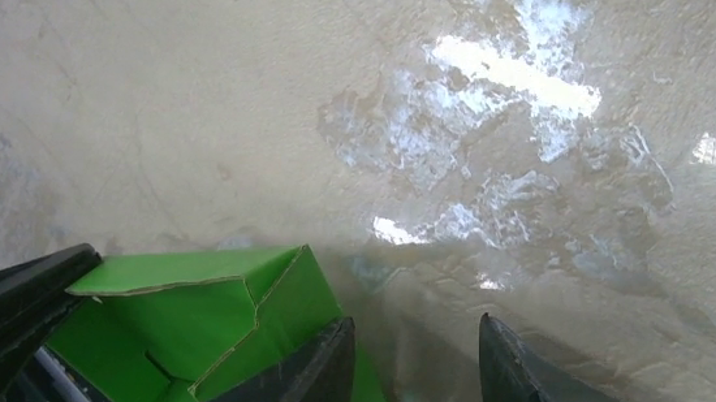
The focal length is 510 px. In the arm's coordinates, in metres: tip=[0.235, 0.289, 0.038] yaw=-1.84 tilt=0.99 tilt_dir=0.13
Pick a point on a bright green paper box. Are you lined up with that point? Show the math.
Bright green paper box: at (173, 328)
Spot straight below the gripper: (451, 319)
Error right in the picture ≈ -0.109 m
Error up in the picture ≈ -0.007 m
Picture right, in the arm's axes = (cos(yaw), sin(yaw)) = (cos(-1.84), sin(-1.84)) = (-0.266, -0.964)
Picture up, in the arm's axes = (-sin(yaw), cos(yaw)) = (0.964, -0.266)
Move = error right · picture right + error up · picture up = -0.109 · (-0.266, -0.964) + (-0.007) · (0.964, -0.266) = (0.022, 0.107) m
Target = tip + move = (0.235, 0.289) + (0.022, 0.107) = (0.257, 0.396) m
Length of the move = √(0.022² + 0.107²) = 0.109 m
Lined up (within 0.02 m)? 0.109 ≥ 0.02, so no
